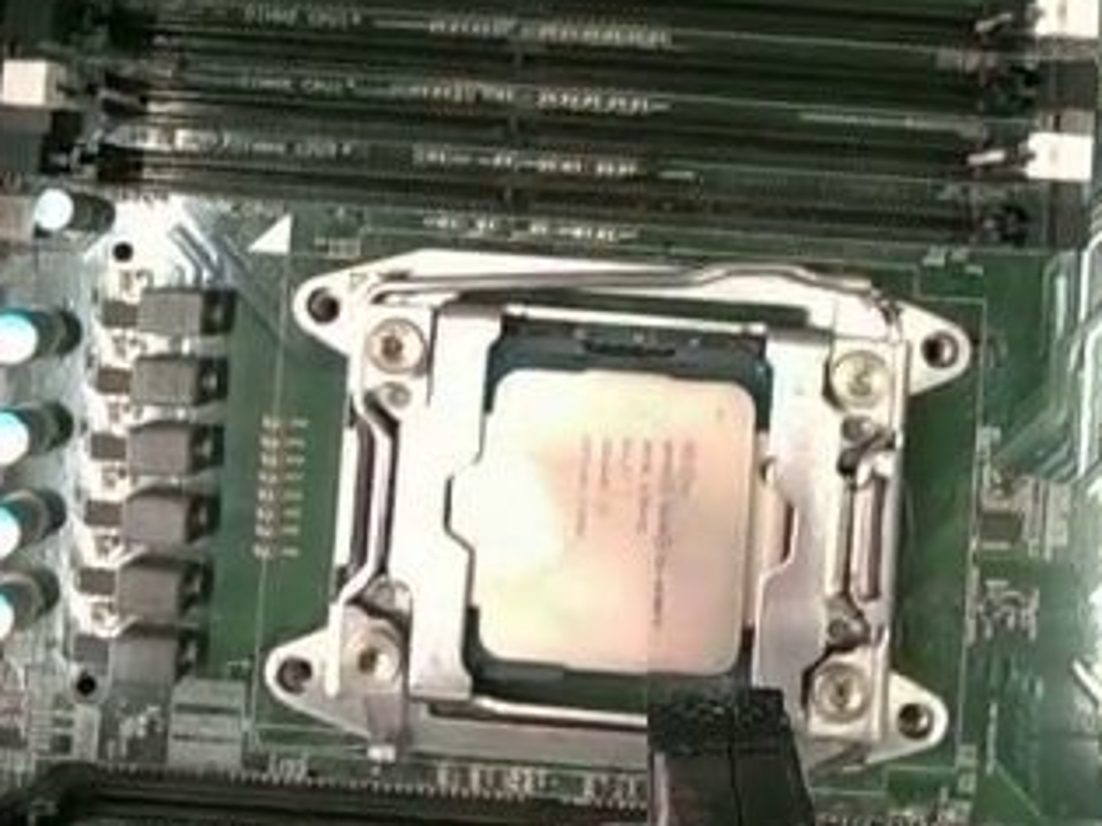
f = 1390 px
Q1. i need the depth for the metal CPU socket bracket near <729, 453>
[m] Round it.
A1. 0.20 meters

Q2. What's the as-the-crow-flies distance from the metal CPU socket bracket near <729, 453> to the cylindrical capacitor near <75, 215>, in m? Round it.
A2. 0.10 meters

